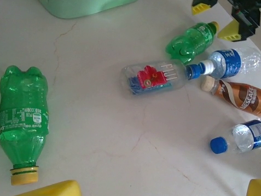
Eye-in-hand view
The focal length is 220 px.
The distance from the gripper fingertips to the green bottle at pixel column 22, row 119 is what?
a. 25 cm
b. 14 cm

a

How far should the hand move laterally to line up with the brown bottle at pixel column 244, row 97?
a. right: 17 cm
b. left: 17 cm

a

